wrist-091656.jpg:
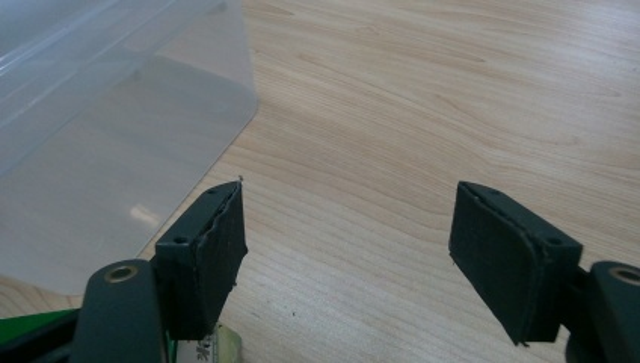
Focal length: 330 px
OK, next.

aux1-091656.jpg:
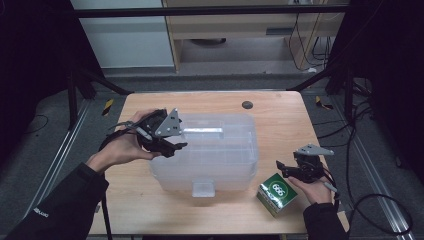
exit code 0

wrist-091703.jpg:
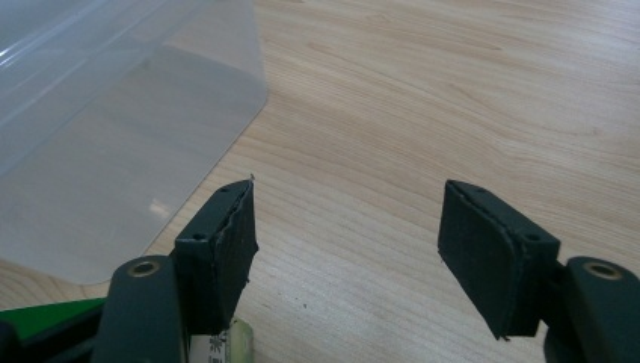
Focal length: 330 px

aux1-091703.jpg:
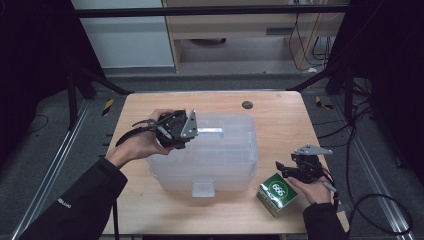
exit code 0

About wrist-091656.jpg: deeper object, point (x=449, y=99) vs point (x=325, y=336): point (x=449, y=99)
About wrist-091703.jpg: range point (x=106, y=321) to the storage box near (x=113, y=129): 10cm
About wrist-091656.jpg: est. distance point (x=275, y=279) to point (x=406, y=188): 9cm
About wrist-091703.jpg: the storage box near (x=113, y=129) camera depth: 13cm
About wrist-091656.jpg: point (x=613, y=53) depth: 27cm
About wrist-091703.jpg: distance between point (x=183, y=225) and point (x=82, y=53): 10cm
